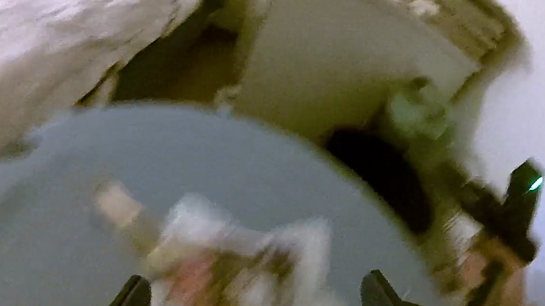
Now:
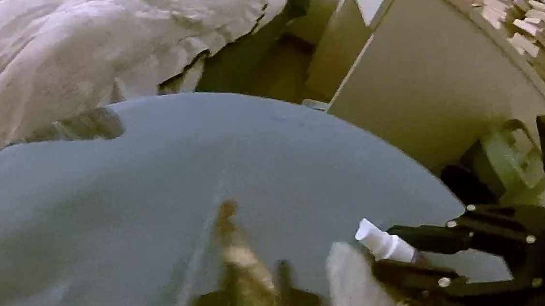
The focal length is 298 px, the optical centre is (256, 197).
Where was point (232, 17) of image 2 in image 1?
[141, 27]
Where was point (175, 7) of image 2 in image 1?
[87, 30]
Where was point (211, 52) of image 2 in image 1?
[123, 63]
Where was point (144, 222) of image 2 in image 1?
[50, 205]
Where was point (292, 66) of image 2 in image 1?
[217, 57]
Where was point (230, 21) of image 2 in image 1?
[139, 32]
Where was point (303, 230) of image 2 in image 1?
[154, 197]
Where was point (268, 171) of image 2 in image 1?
[130, 160]
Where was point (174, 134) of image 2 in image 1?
[68, 146]
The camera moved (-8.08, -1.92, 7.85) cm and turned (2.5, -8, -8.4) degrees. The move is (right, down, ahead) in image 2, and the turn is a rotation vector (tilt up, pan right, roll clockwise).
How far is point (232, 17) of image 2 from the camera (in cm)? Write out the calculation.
In image 1: (141, 27)
Lens distortion: too large to triangulate
Depth by eye ≈ 60.6 cm
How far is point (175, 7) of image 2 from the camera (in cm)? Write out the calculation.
In image 1: (87, 30)
Lens distortion: too large to triangulate
Depth by eye ≈ 44.8 cm
